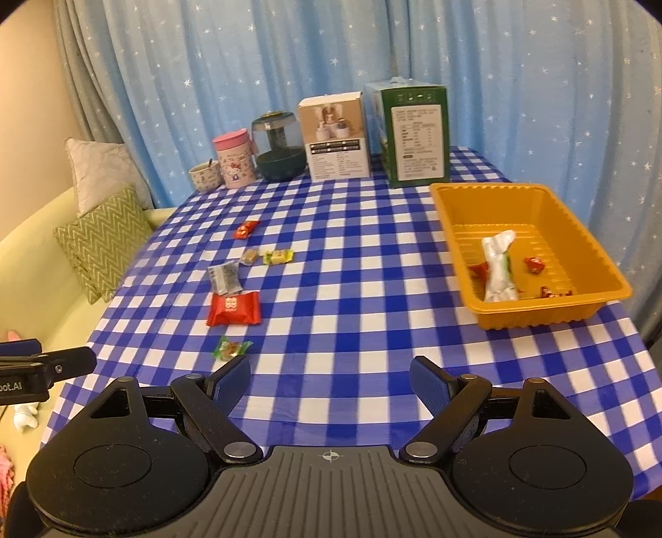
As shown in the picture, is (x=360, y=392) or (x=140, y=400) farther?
(x=360, y=392)

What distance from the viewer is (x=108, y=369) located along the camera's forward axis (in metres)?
0.344

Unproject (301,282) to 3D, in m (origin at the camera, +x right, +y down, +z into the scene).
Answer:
(-0.038, -0.005, 0.417)

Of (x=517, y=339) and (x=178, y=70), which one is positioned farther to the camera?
(x=178, y=70)

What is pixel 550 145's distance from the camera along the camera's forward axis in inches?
26.02

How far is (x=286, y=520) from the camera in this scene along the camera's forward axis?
3.9 cm

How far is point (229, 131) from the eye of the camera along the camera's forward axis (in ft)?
3.235

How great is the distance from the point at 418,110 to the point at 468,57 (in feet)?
1.299

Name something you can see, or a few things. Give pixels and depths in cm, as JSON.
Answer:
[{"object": "long white-green pack", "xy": [499, 265], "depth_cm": 30.7}, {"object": "tray", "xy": [534, 319], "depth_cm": 27.7}]

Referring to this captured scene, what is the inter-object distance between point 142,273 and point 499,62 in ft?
3.237

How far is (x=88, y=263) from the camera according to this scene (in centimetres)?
97.2

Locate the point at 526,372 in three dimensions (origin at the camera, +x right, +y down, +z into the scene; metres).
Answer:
(0.195, 0.086, 0.256)

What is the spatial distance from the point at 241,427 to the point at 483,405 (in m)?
0.255

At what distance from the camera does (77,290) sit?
40.95 inches

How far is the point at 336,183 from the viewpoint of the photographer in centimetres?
64.4

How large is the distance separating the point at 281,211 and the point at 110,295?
3.151 ft

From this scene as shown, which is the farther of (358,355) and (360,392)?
(358,355)

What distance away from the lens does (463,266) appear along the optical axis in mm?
298
